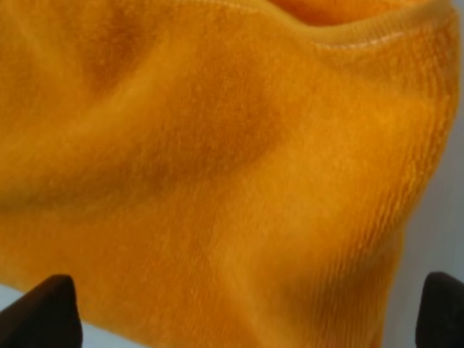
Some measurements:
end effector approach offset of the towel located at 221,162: 2.5 in.
